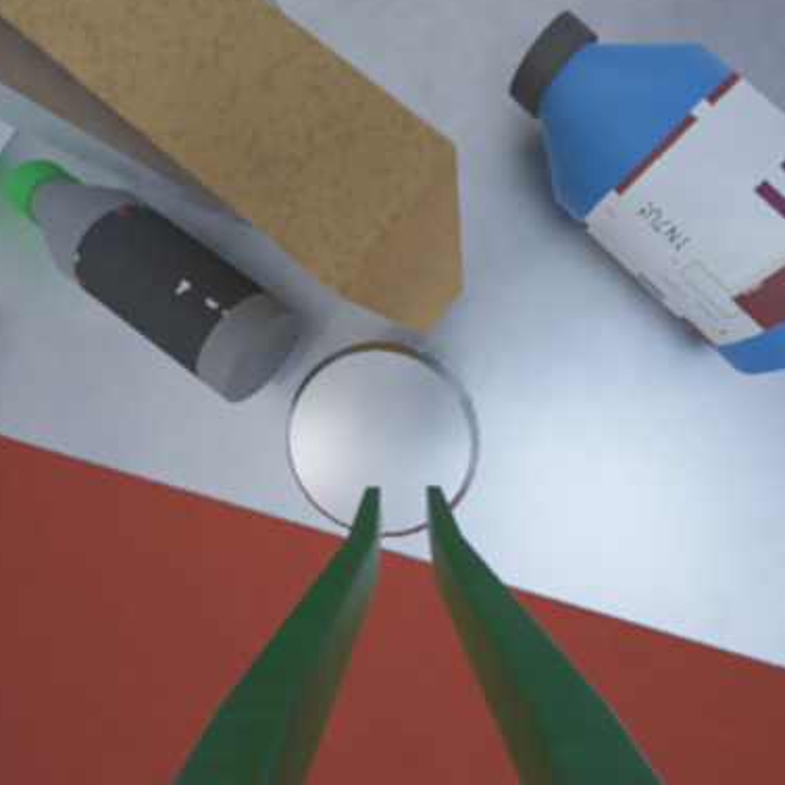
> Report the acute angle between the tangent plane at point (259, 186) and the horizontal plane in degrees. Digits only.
0
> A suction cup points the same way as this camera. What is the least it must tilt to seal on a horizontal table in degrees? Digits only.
11
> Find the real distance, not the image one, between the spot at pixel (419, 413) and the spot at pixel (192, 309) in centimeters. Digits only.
10.1
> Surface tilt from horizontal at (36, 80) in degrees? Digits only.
90
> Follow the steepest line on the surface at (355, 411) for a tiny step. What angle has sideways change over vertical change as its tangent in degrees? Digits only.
90
